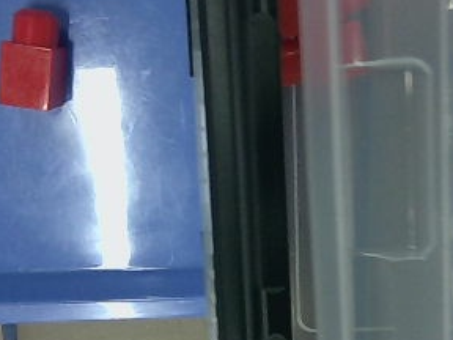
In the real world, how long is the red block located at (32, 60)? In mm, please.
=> 59 millimetres.
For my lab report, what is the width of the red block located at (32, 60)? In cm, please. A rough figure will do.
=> I'd estimate 4 centimetres.
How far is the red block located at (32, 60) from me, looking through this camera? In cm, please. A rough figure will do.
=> It's about 43 centimetres away.
